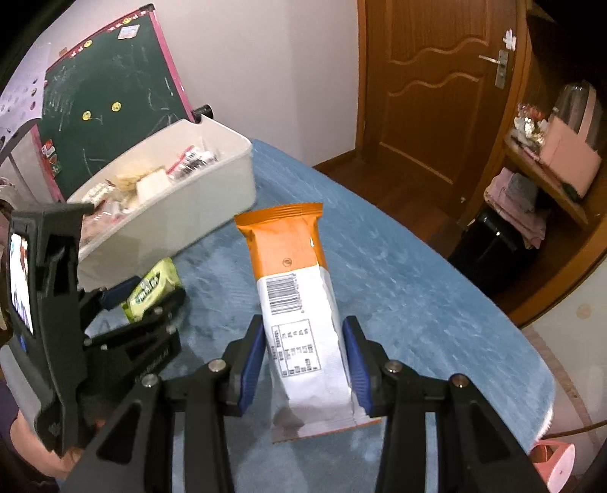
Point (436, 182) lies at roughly 112.0 centimeters from the camera.
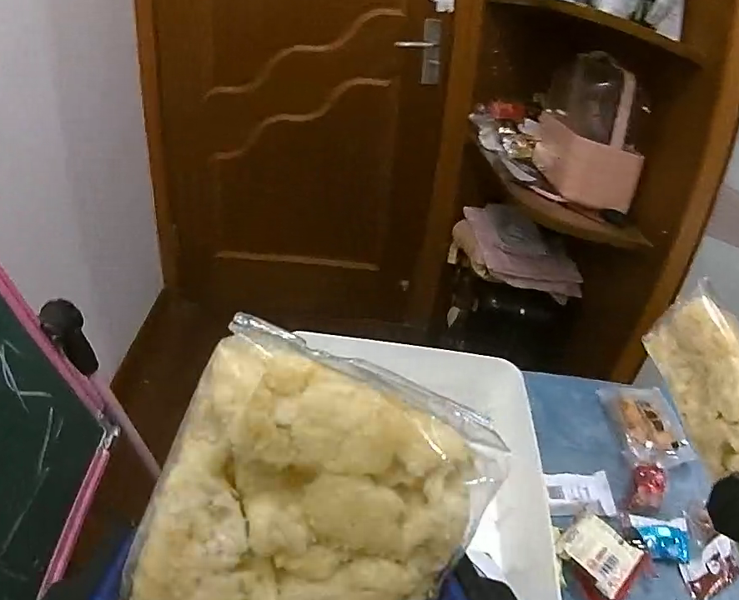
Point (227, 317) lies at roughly 170.2 centimeters from the camera.
